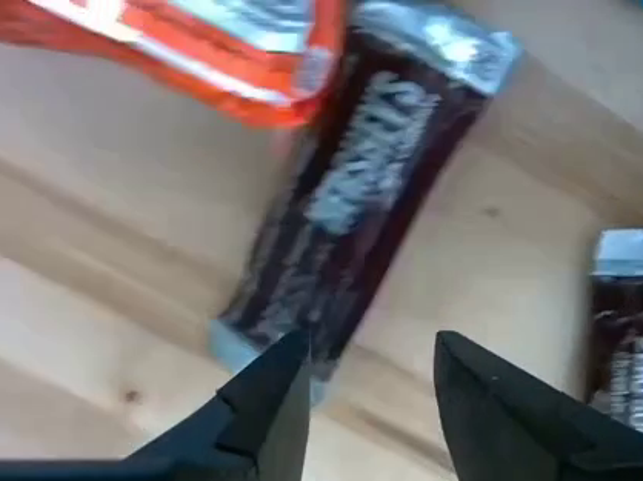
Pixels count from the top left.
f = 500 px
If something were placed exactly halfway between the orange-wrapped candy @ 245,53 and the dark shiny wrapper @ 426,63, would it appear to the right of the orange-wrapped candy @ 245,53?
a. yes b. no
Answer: a.
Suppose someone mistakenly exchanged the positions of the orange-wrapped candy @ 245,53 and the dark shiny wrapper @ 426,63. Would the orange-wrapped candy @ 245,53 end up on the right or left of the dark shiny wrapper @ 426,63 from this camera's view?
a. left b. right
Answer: b.
